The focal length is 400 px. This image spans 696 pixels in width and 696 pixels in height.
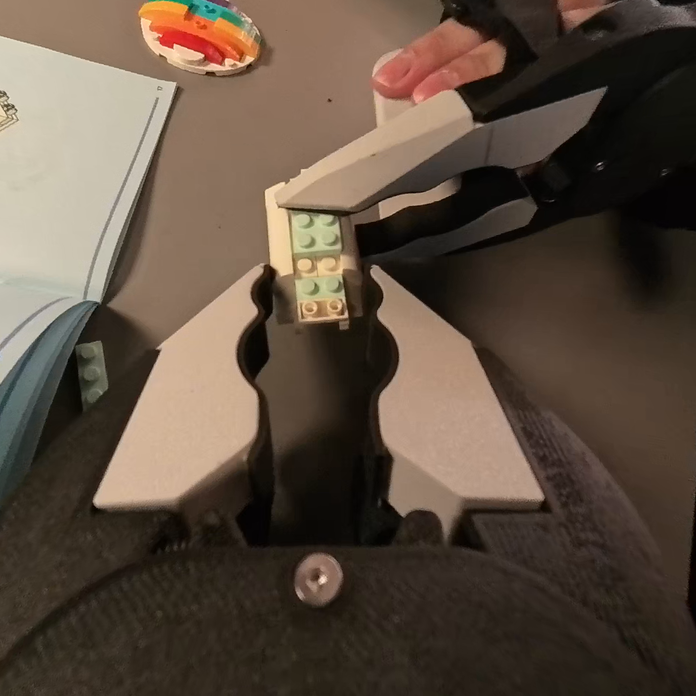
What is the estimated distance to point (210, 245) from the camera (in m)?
0.165

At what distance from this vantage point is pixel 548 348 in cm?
20.4

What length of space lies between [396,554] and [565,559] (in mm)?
25

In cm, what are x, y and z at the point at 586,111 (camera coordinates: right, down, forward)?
(7.2, -7.3, 12.0)

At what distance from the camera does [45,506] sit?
62mm

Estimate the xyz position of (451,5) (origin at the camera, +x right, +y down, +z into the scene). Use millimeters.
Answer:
(34, -116, 125)

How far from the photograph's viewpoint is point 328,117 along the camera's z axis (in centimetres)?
21.1

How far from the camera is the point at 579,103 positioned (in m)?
0.116

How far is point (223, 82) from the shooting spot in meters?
0.196

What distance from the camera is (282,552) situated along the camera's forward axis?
5.6 cm

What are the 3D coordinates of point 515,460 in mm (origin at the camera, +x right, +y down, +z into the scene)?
(29, 19, 74)

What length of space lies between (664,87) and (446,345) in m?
0.103

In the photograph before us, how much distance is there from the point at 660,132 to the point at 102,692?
19.5 cm

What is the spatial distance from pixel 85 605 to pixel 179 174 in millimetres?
171

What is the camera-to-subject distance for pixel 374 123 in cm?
22.1

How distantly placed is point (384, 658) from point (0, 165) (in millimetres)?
203

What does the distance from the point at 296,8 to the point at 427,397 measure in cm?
28.0

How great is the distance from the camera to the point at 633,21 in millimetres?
100
